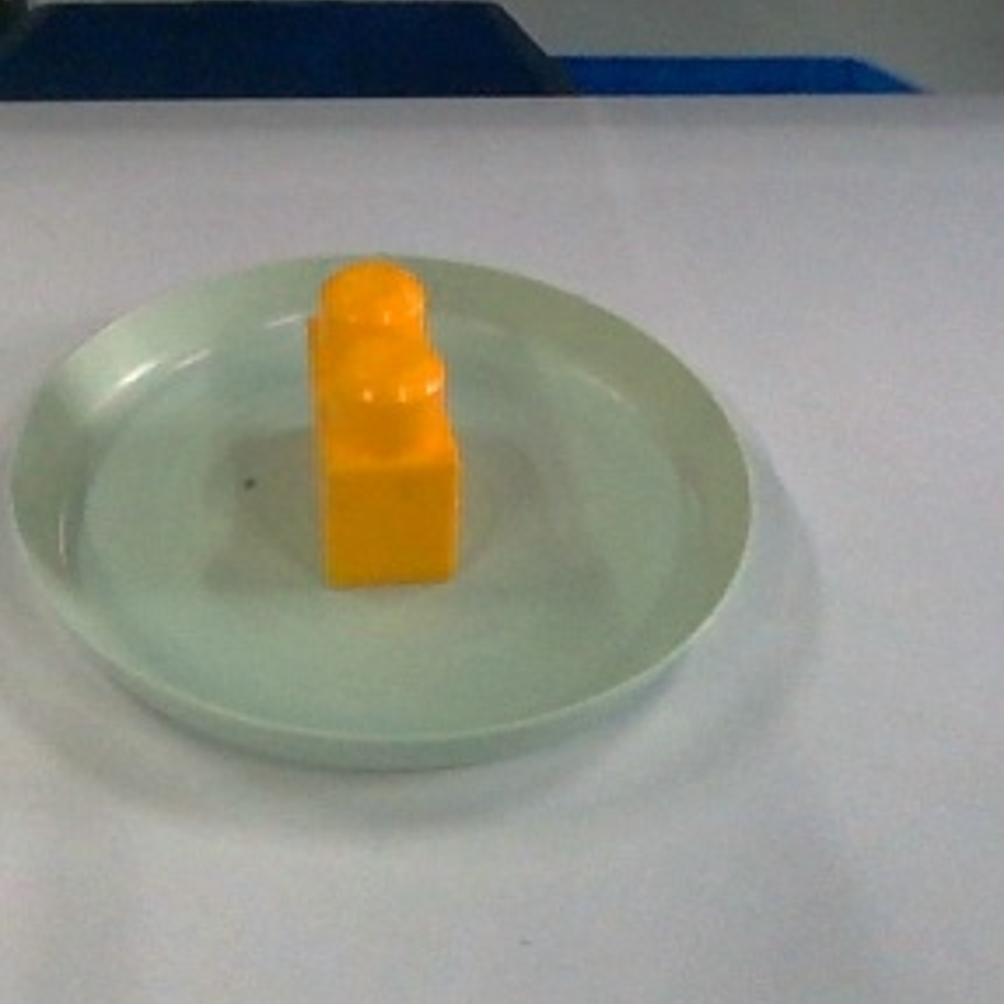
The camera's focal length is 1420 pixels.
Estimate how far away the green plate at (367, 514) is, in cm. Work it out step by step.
Actual size: about 17.1 cm
Edges: (15, 514), (750, 514)
Apparent size = 750 - 15 = 735 px
Depth = focal length * actual size / apparent size = 1420 * 17.1 / 735 = 33.0 cm
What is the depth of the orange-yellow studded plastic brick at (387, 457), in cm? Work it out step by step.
Actual size: about 7.3 cm
Edges: (374, 262), (396, 583)
Apparent size = sqrt((396 - 374)^2 + (583 - 262)^2) = 322 px
Depth = focal length * actual size / apparent size = 1420 * 7.3 / 322 = 32.2 cm
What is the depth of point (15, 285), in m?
0.451
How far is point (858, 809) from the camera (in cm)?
28.8
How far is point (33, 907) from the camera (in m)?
0.265
